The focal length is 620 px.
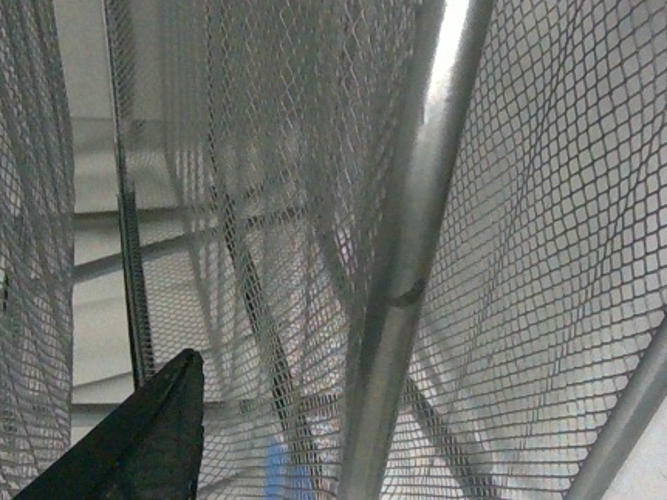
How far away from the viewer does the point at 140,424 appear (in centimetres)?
8.3

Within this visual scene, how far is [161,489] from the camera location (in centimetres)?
8.8

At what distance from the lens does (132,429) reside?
83 mm

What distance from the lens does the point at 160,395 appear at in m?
0.089

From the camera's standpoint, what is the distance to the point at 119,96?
1.295 feet

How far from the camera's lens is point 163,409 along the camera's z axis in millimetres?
87

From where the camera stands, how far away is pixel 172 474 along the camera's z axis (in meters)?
0.091
